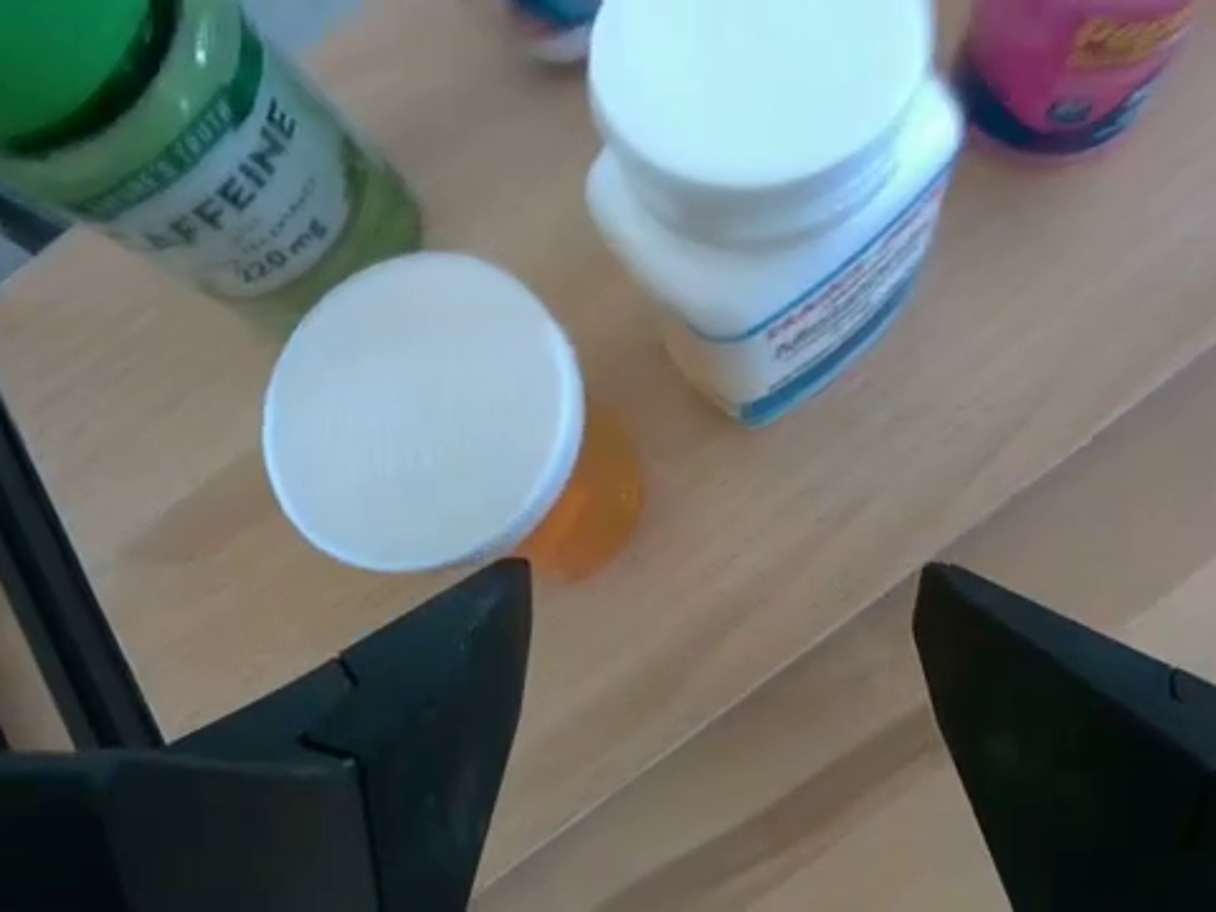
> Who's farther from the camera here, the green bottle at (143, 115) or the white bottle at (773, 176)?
the green bottle
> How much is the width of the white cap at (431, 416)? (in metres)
roughly 0.043 m
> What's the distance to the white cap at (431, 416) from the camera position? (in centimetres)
roughly 10.4 cm
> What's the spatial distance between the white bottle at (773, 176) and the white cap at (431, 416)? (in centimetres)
roughly 5.1 cm
